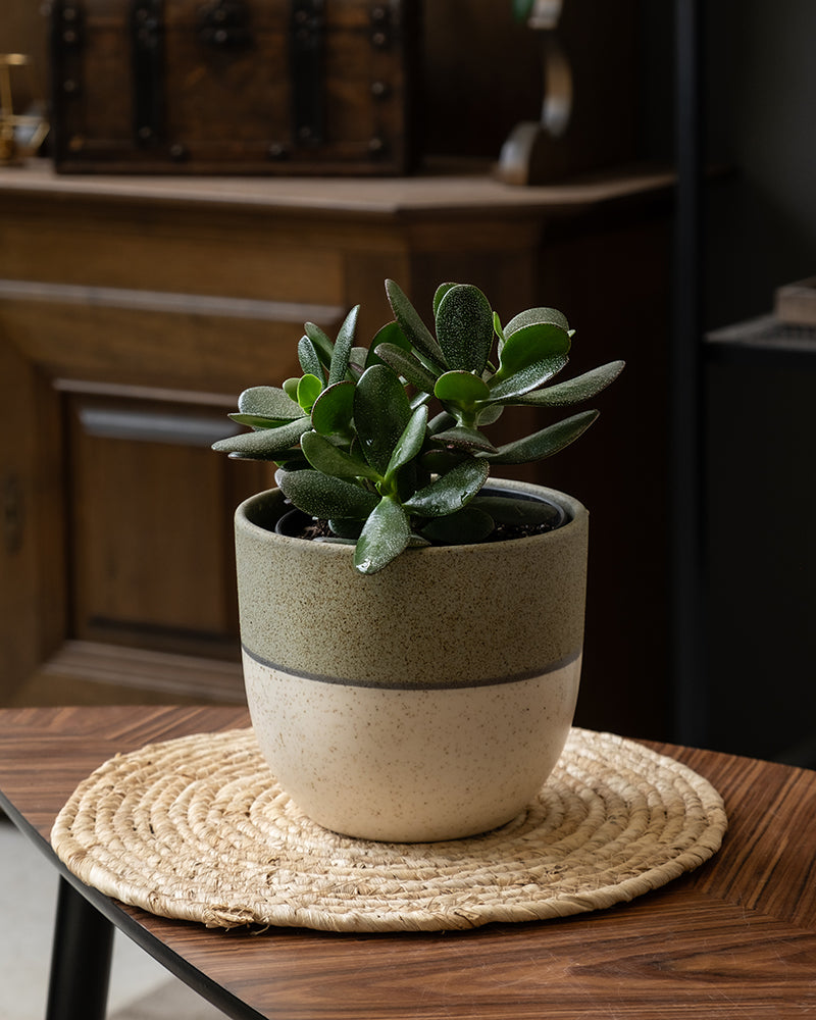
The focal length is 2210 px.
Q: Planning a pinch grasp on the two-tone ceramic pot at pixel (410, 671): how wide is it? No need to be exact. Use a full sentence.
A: In reality, the two-tone ceramic pot at pixel (410, 671) is 6 inches wide.
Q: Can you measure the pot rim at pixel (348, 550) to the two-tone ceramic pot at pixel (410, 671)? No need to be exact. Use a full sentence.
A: The direct distance between the pot rim at pixel (348, 550) and the two-tone ceramic pot at pixel (410, 671) works out to 2 inches.
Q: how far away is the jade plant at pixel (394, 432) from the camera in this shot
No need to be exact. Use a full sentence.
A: Looking through the camera, the jade plant at pixel (394, 432) is about 37 inches away.
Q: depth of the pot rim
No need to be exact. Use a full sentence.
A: Along the camera's viewing axis, the pot rim is 37 inches out.
